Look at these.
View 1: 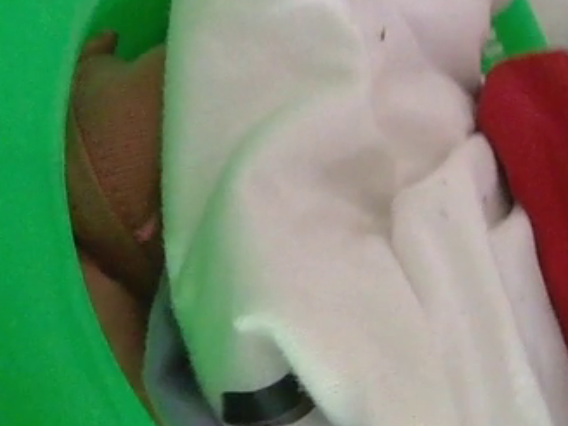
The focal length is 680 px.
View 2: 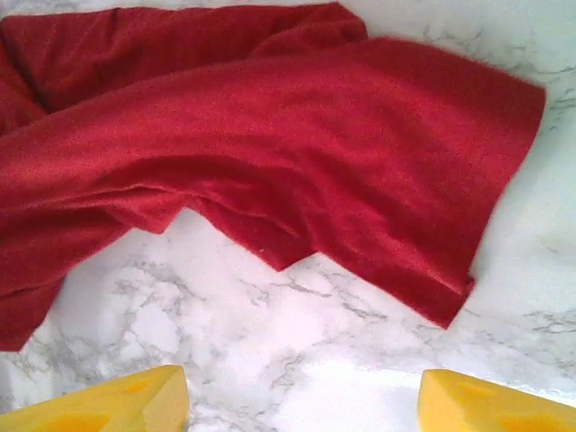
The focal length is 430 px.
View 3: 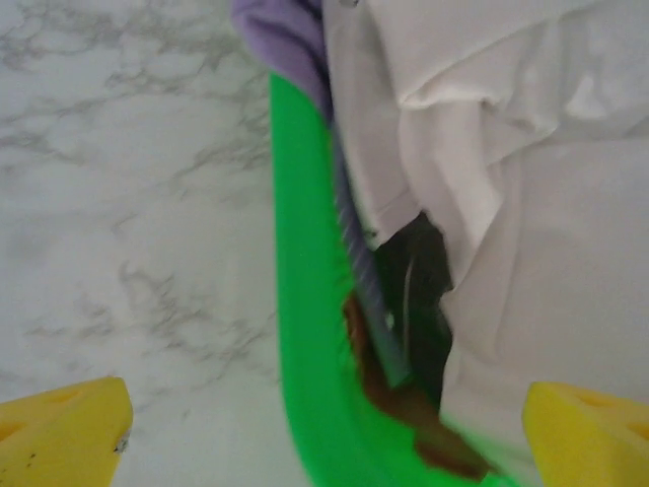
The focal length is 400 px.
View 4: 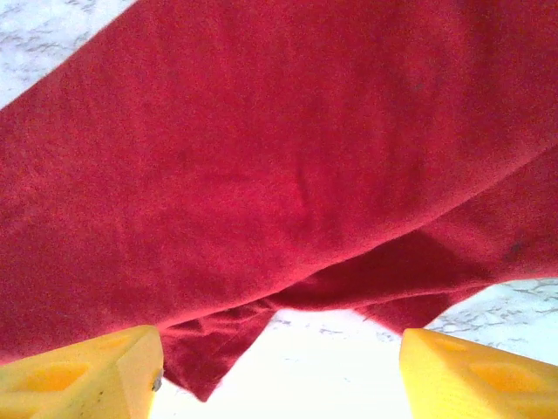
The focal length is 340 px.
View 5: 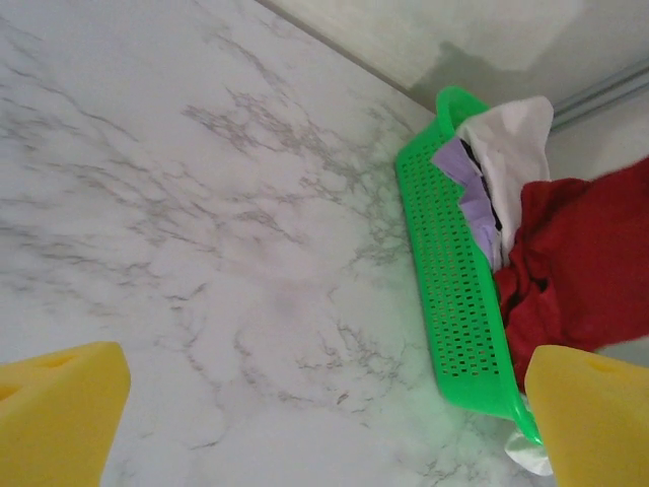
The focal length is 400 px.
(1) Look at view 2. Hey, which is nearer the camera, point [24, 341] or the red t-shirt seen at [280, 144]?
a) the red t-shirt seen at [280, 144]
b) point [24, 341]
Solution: a
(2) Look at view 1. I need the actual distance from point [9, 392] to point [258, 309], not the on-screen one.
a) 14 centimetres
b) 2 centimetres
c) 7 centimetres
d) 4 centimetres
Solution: d
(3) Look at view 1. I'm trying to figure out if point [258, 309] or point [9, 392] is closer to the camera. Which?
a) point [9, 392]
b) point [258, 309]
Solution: a
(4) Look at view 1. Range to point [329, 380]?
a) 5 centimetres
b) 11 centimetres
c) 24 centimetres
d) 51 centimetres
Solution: b
